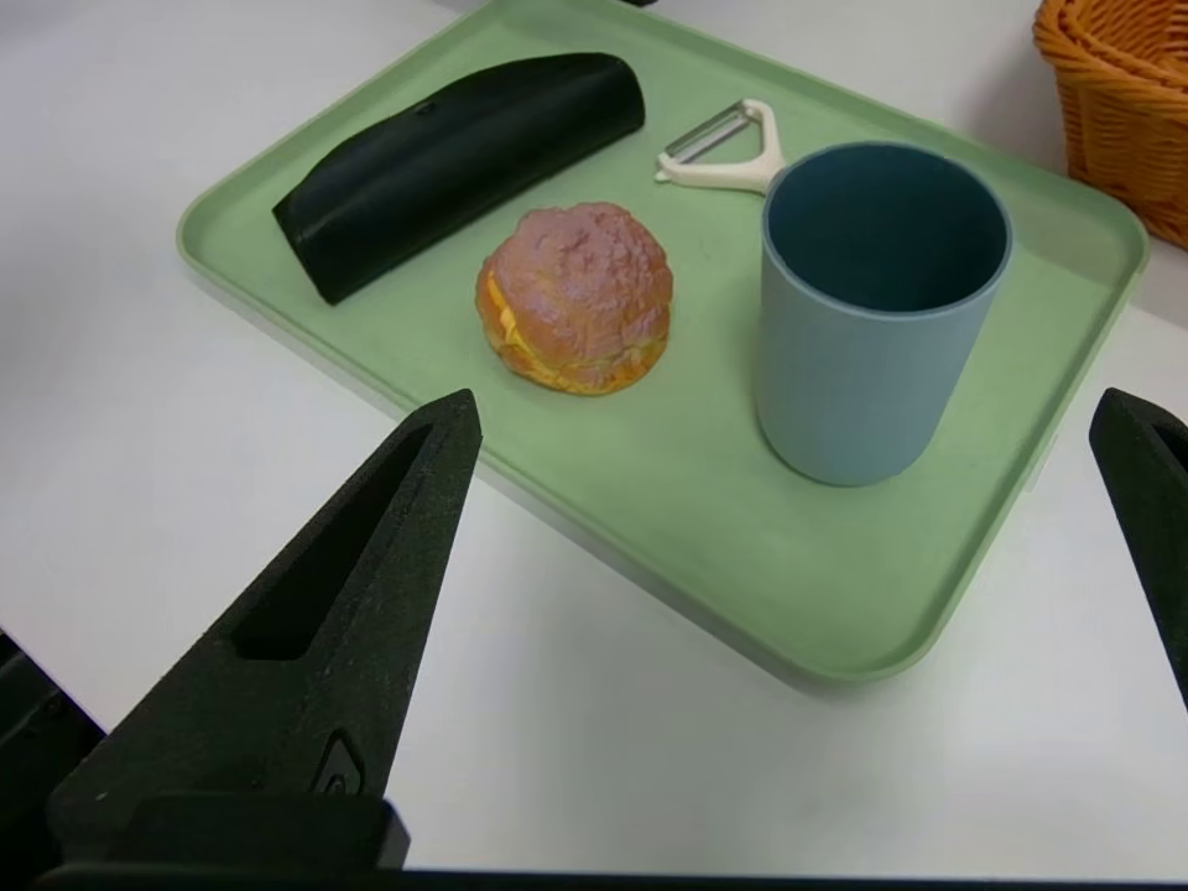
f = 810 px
Q: With the photo rotated by one half turn, is the blue-grey cup to the right or left of the bun?
A: Left.
Q: Which side of the blue-grey cup, right or left, should a spoon go if it must sit between the blue-grey cup and the bun in the picture?
A: Left.
